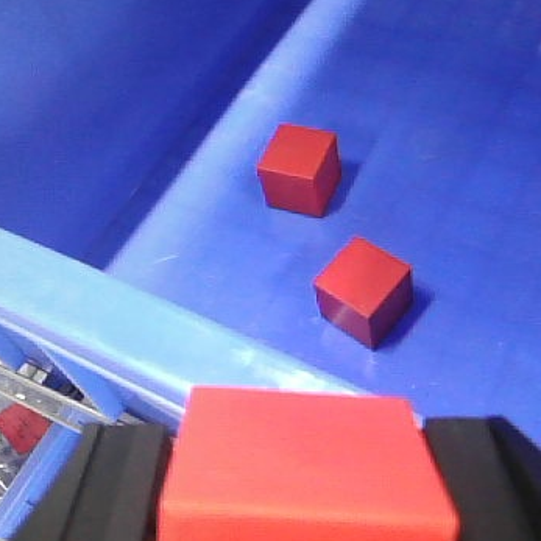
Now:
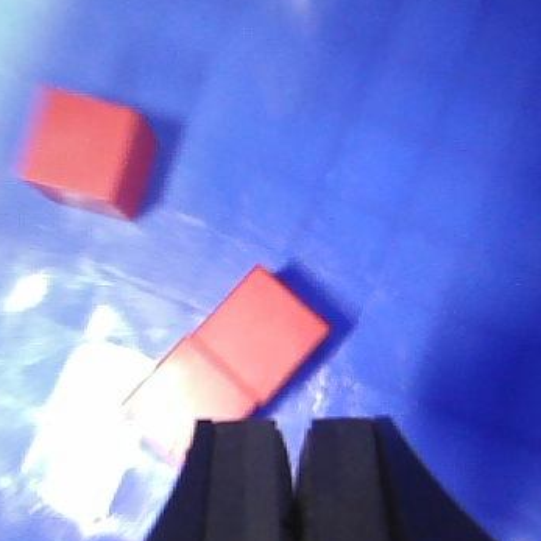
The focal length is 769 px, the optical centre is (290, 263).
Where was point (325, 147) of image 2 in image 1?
[462, 178]
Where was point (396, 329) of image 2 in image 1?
[517, 293]
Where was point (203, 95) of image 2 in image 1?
[374, 149]
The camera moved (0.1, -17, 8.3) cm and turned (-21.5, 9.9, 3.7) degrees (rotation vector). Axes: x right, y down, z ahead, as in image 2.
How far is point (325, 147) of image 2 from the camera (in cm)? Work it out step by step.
In image 1: (462, 178)
Lens distortion: small
Without the rotation = (462, 178) rotated by (21.5, -9.9, -3.7) degrees = (321, -145)
Shift in y = -145 - 147 = -292 px
Pixels from centre = -145 - 263 = -408 px
Depth = (focal length · move down - pixels from centre · move ahead) / shift = (769 · (-17) - (-408) · 8.3) / (-292) = (-13073 - (-3386.4)) / (-292) = -9686.6 / (-292) = 33.2 cm
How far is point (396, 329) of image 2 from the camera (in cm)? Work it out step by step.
In image 1: (517, 293)
Lens distortion: small
Without the rotation = (517, 293) rotated by (21.5, -9.9, -3.7) degrees = (378, -13)
Shift in y = -13 - 329 = -342 px
Pixels from centre = -13 - 263 = -276 px
Depth = (focal length · move down - pixels from centre · move ahead) / shift = (769 · (-17) - (-276) · 8.3) / (-342) = (-13073 - (-2290.8)) / (-342) = -10782.2 / (-342) = 31.5 cm
